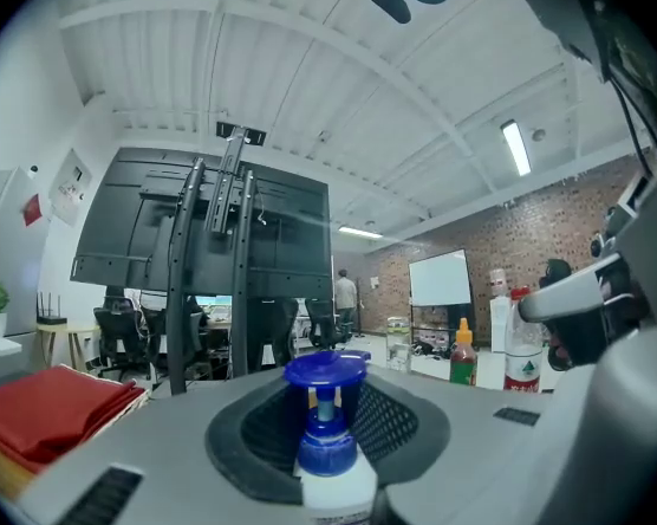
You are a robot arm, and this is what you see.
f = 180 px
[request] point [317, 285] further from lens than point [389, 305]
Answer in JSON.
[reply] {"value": false}
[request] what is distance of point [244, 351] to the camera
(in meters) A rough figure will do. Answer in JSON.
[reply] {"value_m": 0.6}
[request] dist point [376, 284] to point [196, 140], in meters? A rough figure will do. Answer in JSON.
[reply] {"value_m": 5.8}
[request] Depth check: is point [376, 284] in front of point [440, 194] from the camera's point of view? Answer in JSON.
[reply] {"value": false}
